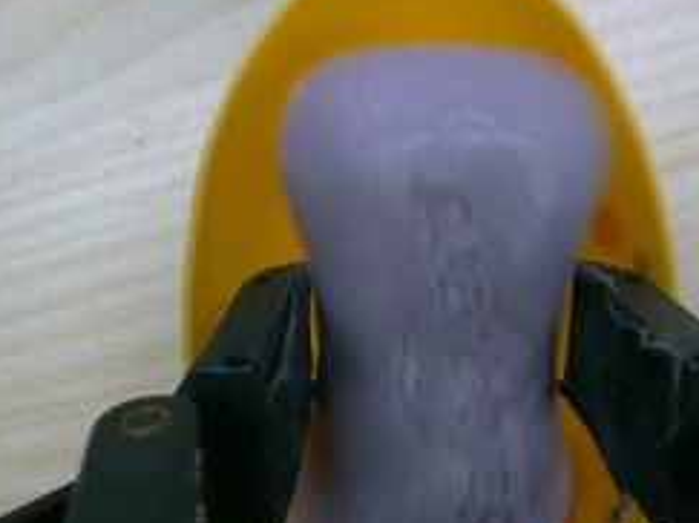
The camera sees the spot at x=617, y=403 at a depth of 0.082 metres.
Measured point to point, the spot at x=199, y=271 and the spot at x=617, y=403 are 0.099 metres apart.
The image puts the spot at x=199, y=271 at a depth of 0.149 metres.
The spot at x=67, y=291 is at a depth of 0.150 metres.
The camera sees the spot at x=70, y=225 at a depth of 0.149 metres.
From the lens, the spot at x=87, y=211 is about 0.149 metres away.
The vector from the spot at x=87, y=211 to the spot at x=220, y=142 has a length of 0.035 metres.
